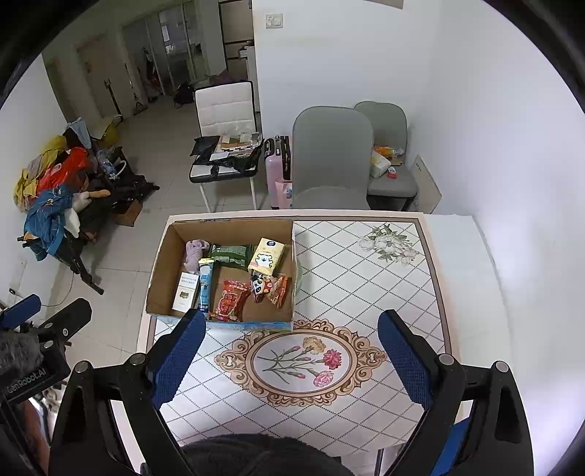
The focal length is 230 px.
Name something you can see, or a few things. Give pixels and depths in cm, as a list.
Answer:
- red snack bag (229, 301): 52.9 cm
- purple plush toy (194, 252): 57.9 cm
- pink suitcase (278, 172): 129.9 cm
- table (366, 271): 60.6 cm
- open cardboard box (161, 271): 51.2 cm
- white chair (224, 108): 129.5 cm

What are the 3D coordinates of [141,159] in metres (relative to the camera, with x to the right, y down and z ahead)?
(-1.851, -1.102, 2.189)

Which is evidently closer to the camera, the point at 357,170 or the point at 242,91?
the point at 357,170

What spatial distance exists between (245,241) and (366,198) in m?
0.912

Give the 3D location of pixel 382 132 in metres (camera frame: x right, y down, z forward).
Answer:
(0.596, -0.758, 1.248)

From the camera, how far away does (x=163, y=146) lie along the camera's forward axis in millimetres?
2293

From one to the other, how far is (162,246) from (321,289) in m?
0.437

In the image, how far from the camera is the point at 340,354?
49.3cm

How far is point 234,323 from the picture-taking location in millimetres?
420

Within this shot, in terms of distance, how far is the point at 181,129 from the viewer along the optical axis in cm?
248.0

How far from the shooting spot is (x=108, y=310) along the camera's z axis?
1246 millimetres

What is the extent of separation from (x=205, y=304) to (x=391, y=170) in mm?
1264

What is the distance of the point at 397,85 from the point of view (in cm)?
100.9

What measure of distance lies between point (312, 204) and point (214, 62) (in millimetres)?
3760

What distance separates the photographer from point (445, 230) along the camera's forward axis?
68.1 cm

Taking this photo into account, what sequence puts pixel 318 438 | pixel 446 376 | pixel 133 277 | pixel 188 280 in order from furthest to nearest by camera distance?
pixel 133 277
pixel 188 280
pixel 318 438
pixel 446 376

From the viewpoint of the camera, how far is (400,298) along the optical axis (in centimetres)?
56.2

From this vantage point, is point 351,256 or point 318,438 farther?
point 351,256
